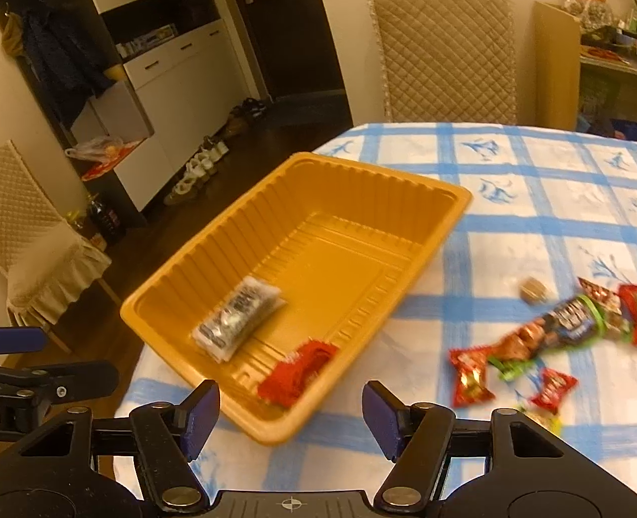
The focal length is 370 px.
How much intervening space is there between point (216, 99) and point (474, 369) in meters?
2.74

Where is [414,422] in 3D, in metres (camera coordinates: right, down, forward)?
(0.026, 0.042, 0.089)

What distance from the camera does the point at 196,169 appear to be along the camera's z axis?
86.19 inches

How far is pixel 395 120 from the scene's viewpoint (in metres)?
1.12

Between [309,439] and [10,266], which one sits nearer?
[309,439]

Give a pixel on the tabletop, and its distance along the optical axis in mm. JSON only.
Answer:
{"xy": [543, 212], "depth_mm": 367}

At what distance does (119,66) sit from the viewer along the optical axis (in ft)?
5.53

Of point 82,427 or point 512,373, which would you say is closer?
point 82,427

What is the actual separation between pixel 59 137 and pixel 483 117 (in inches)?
81.12

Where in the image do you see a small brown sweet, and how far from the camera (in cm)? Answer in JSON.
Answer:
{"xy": [534, 290], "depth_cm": 28.7}

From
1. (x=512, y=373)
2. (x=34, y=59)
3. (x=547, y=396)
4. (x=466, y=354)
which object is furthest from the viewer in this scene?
(x=34, y=59)

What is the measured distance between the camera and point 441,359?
0.898 feet

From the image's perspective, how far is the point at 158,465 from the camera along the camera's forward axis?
6.0cm

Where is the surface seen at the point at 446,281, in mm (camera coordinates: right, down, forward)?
(117, 19, 329)

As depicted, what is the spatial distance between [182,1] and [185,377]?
2.97 metres

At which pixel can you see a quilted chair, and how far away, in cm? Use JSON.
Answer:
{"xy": [443, 51], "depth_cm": 94.9}

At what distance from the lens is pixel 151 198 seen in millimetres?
2032

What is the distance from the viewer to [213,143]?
2.41 metres

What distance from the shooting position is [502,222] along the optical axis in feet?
1.21

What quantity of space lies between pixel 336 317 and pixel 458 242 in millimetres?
147
